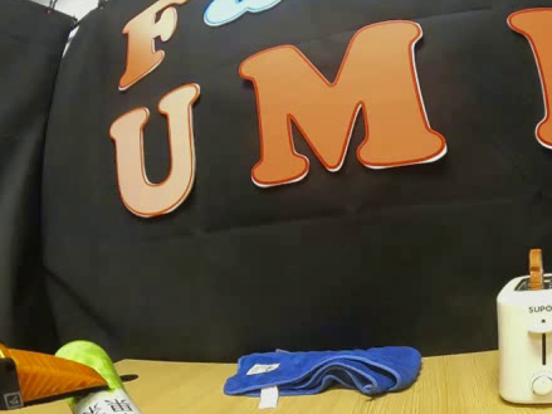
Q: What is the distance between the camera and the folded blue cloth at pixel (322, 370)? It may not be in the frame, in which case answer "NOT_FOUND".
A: about 60 centimetres
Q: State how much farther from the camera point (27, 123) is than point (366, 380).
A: about 67 centimetres
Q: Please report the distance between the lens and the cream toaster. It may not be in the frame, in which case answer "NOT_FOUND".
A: about 36 centimetres
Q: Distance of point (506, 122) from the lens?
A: about 58 centimetres
